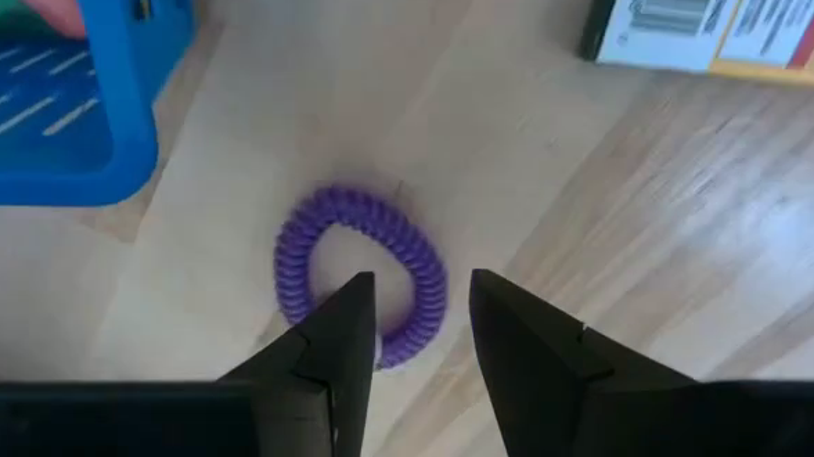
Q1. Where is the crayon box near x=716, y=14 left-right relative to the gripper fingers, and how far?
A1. 55 mm right

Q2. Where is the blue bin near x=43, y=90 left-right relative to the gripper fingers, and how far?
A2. 74 mm left

